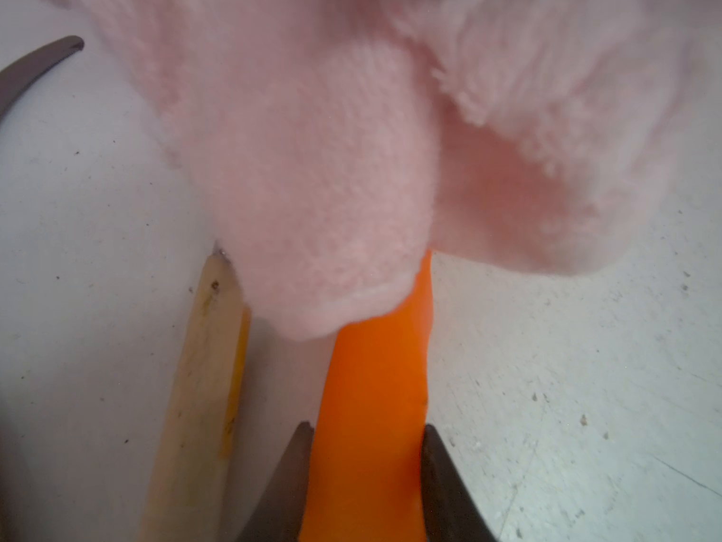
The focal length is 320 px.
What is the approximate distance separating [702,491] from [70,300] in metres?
0.264

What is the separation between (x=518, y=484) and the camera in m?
0.124

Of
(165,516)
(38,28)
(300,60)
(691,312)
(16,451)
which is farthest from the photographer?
(38,28)

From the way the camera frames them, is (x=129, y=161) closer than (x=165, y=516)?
No

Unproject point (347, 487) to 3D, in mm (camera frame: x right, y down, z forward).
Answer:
(-3, 47, 75)

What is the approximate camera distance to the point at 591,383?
0.133 metres

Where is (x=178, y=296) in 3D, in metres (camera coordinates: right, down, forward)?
(-0.078, 0.010, 0.136)

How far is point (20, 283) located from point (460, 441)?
7.62 inches

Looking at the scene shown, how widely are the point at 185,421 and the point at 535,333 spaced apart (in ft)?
0.452

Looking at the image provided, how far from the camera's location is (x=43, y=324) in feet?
0.433

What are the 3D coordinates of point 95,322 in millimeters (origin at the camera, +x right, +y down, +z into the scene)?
(-111, 20, 133)

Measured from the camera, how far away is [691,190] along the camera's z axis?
155 millimetres

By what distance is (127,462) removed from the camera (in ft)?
0.398

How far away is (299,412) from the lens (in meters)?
0.127

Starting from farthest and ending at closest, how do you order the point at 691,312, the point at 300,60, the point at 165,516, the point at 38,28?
the point at 38,28 > the point at 691,312 > the point at 165,516 > the point at 300,60

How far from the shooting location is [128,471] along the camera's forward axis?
0.121 meters

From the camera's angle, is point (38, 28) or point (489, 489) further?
point (38, 28)

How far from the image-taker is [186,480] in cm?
10.2

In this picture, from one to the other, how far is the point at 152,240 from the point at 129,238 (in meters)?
0.010

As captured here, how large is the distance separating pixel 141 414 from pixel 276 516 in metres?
0.092

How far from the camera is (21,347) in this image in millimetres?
129

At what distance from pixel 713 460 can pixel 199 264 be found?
0.729 feet

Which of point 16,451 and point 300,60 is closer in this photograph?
point 300,60
